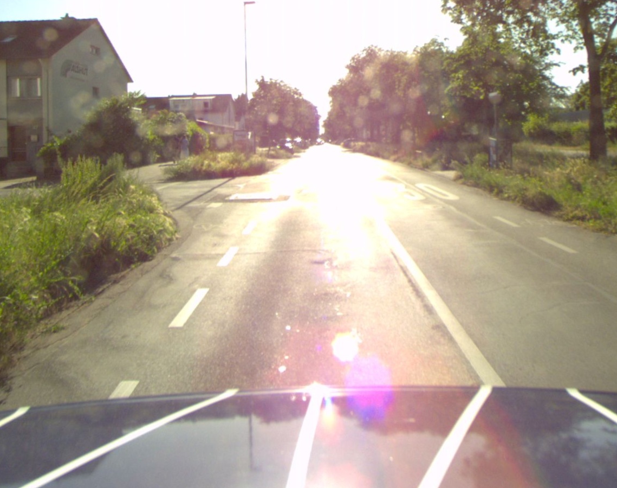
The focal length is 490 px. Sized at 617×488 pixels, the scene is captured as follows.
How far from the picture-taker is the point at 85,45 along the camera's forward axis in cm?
2875

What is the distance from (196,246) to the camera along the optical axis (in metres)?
8.04

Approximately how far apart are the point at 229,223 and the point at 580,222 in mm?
6359

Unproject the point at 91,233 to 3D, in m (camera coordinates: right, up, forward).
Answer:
(-2.78, 0.17, 6.52)

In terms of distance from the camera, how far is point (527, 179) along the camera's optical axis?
1225cm

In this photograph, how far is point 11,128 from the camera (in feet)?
88.0

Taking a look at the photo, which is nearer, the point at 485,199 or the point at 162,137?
the point at 485,199

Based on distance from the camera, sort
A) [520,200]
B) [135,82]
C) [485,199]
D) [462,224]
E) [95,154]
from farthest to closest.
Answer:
[135,82] > [95,154] > [485,199] > [520,200] > [462,224]

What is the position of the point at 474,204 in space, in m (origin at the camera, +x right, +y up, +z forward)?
(3.94, 0.95, 11.63)

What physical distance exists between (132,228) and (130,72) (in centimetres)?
3283

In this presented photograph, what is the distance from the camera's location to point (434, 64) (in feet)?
92.4

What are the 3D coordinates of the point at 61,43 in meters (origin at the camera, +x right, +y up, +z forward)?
(-14.02, 11.29, 26.54)

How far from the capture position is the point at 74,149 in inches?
849

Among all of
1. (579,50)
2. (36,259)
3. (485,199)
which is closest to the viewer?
(36,259)

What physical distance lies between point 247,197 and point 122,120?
536 inches

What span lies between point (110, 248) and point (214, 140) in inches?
1541

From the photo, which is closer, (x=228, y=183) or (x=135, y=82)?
(x=228, y=183)

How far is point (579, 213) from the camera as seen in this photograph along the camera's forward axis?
339 inches

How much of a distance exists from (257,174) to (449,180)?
328 inches

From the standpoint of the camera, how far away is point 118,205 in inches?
329

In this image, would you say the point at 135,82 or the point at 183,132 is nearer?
the point at 183,132

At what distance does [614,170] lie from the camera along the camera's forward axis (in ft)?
38.6

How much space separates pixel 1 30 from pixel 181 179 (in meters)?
19.7
